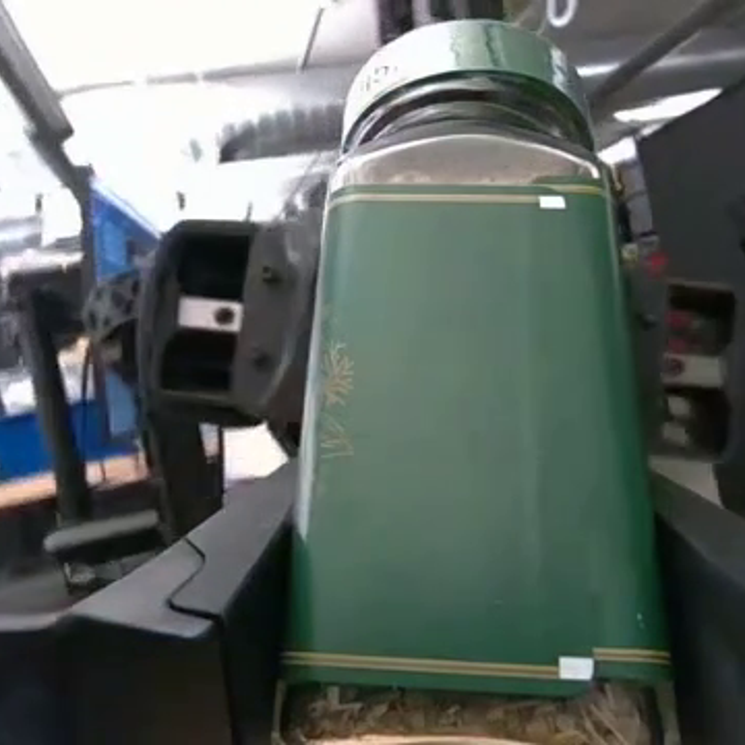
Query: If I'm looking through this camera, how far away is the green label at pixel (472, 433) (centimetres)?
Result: Around 8.4 cm
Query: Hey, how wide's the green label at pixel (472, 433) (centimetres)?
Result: Around 4.2 cm
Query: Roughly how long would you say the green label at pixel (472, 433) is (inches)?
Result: Around 2.6 in
